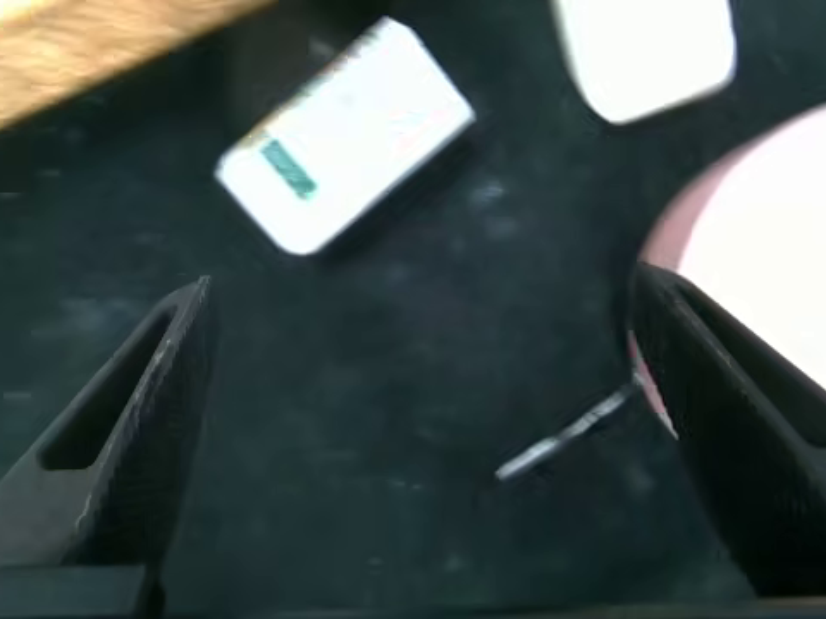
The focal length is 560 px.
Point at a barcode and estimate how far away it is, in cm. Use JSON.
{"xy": [289, 169], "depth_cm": 18.8}
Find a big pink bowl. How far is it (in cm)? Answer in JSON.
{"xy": [819, 258], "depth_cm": 19.0}
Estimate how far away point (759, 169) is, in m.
0.181
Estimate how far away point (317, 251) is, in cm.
23.0
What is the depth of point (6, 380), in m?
0.220
